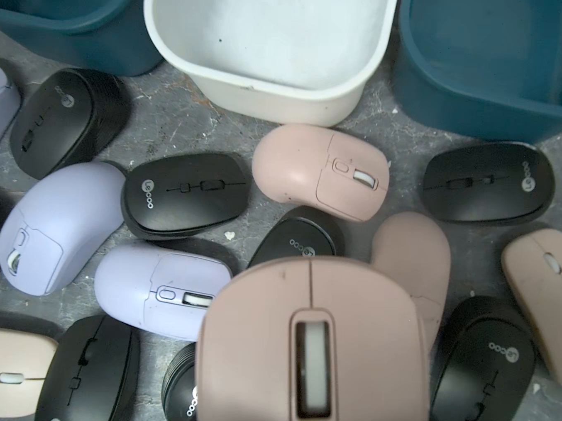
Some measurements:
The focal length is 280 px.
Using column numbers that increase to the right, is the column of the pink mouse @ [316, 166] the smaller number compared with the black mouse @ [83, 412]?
No

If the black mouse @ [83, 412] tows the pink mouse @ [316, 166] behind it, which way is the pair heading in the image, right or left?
Left

